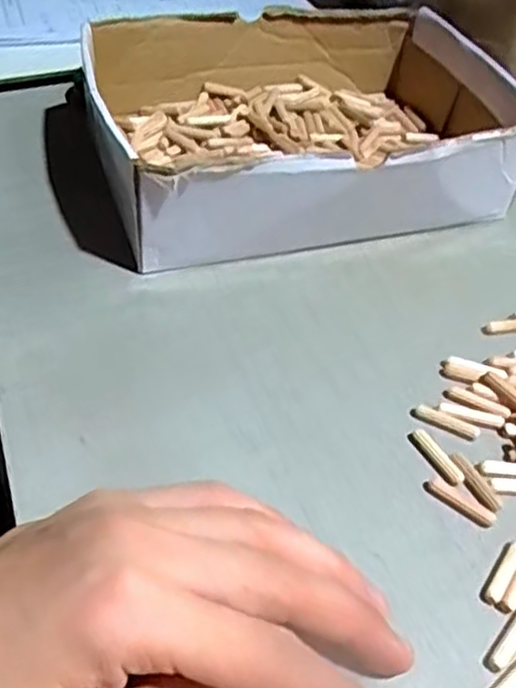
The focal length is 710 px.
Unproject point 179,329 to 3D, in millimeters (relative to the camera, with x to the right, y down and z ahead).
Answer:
(-38, -7, 342)

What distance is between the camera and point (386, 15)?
0.480m

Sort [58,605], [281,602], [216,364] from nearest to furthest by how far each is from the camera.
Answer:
[58,605] < [281,602] < [216,364]

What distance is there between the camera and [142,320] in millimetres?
343

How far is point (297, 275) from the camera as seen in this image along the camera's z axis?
1.252 feet

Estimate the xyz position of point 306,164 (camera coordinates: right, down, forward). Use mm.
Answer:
(23, -86, 338)

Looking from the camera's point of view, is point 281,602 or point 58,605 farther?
point 281,602

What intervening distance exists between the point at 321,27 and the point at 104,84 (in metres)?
0.151

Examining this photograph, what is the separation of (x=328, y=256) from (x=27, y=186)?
0.592 ft

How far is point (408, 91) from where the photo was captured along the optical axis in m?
0.497

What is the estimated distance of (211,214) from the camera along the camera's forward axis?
34.8 cm

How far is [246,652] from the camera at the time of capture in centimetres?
20.1

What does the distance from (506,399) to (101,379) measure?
185mm

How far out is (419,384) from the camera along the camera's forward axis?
33.5 centimetres

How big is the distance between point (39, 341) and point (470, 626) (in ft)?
0.726

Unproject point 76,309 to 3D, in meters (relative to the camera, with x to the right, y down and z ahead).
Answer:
(-0.089, -0.017, 0.350)

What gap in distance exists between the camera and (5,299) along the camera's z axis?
34.4 cm

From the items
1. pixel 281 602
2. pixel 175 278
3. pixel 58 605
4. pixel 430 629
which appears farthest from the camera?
pixel 175 278

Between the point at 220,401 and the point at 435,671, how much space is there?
0.446ft

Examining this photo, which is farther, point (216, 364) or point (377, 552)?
point (216, 364)

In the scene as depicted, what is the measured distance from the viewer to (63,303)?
13.92 inches

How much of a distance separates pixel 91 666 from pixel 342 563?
0.093m

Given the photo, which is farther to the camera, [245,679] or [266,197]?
[266,197]
